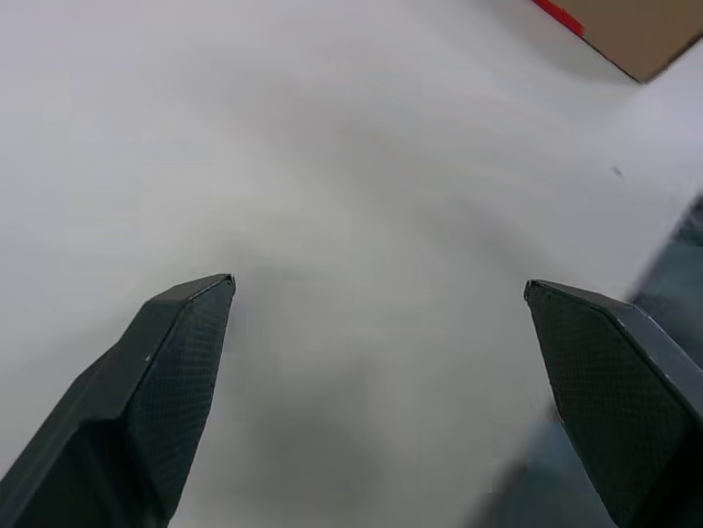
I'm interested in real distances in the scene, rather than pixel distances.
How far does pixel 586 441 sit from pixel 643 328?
24 millimetres

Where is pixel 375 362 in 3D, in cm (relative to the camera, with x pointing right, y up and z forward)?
(0.6, -2.6, 11.8)

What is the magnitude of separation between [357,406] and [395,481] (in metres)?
0.020

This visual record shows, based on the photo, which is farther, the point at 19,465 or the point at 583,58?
the point at 583,58

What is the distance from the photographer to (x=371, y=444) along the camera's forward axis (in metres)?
0.105

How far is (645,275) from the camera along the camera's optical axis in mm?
172

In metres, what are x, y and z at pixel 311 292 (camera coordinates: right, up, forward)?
(-0.011, -0.007, 0.122)

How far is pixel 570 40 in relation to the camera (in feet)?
0.771

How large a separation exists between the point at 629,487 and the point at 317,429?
0.206 ft

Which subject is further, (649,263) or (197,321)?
(649,263)

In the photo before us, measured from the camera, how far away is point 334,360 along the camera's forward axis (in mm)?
114

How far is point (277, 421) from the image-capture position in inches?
3.81

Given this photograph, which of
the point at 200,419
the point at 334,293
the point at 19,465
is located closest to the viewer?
the point at 19,465

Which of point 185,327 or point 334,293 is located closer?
point 185,327

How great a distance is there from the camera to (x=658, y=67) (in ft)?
0.781

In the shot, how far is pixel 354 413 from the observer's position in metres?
0.108

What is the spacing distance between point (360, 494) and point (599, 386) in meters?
0.056

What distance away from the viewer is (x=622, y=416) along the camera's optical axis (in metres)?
0.067

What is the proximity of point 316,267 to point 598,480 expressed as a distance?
0.084 metres

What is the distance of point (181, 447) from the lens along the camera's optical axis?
2.77 inches

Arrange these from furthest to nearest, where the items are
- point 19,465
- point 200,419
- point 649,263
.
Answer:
point 649,263 → point 200,419 → point 19,465

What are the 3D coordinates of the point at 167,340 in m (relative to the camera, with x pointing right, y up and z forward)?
(-0.028, -0.011, 0.066)

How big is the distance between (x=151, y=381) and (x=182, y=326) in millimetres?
12
